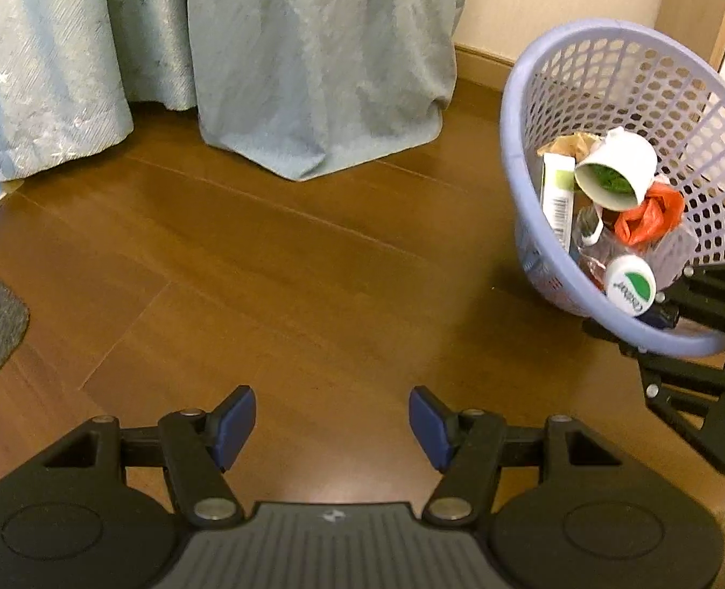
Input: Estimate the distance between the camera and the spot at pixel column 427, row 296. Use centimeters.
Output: 37.2
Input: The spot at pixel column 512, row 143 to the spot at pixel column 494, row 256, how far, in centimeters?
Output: 24.2
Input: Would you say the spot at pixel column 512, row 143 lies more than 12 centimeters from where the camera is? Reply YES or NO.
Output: YES
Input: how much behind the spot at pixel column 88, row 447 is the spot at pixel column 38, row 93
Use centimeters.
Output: 26.9
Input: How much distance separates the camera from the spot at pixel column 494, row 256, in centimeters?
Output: 41.7
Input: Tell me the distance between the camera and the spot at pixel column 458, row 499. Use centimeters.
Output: 6.3
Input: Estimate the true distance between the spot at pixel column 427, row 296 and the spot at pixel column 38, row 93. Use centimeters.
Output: 54.7
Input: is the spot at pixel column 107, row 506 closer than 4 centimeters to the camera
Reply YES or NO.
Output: NO
